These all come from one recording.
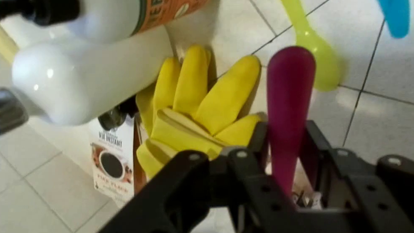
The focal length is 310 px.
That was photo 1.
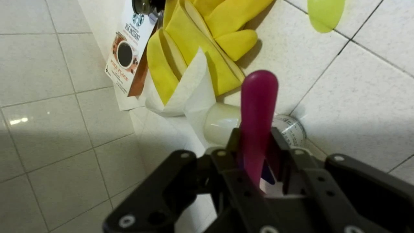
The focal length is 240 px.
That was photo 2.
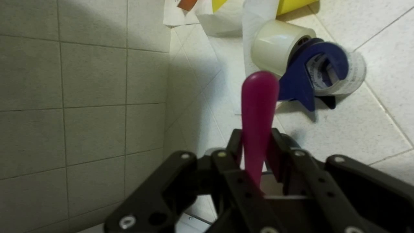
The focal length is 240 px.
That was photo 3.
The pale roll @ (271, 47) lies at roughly 26.3 cm from the camera.
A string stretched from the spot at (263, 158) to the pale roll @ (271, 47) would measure 14.5 cm.
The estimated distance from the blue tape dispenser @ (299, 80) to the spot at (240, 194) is 18.0 cm.
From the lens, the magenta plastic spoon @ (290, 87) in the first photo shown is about 13.6 cm away.
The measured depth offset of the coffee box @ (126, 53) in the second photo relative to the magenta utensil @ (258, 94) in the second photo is 29.1 cm.
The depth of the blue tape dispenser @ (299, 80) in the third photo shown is 23.7 cm.
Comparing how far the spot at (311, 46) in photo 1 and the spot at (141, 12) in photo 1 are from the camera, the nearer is the spot at (141, 12) in photo 1.
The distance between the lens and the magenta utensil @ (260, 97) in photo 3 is 13.9 cm.
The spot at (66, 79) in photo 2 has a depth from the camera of 43.0 cm.
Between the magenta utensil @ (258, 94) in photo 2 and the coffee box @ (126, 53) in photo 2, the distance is 35.5 cm.
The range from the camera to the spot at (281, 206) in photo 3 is 9.0 cm.
